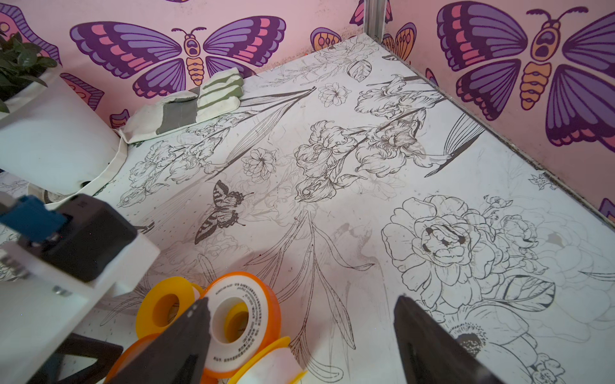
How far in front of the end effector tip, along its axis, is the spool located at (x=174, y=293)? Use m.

approximately 0.087 meters

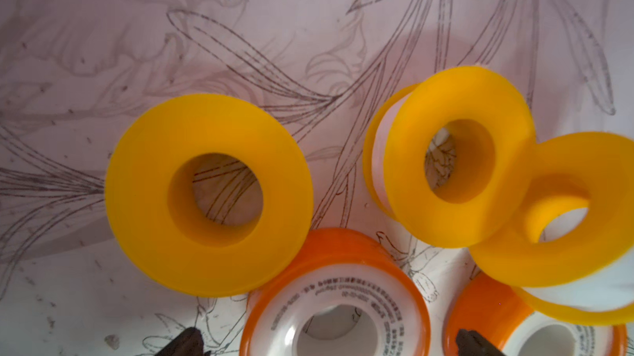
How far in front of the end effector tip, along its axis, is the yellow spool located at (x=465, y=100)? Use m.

approximately 0.025 meters

